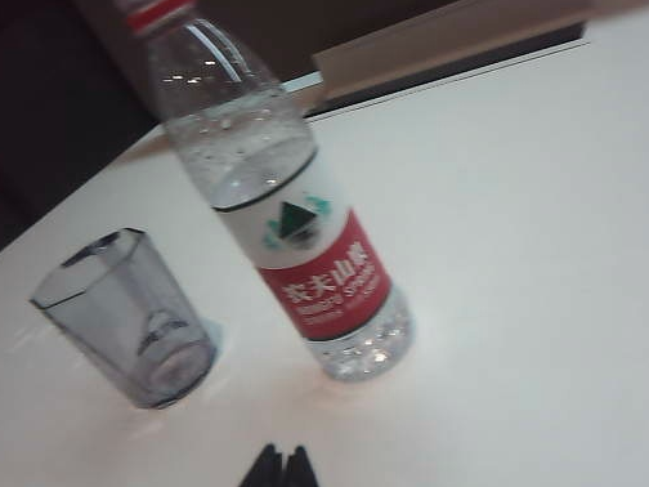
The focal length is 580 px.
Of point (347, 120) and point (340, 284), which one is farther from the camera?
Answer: point (347, 120)
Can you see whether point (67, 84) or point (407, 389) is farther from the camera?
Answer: point (67, 84)
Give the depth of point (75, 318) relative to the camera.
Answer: ~35.5 centimetres
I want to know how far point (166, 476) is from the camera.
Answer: ~34.6 centimetres
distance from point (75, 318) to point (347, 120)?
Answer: ~43.9 centimetres
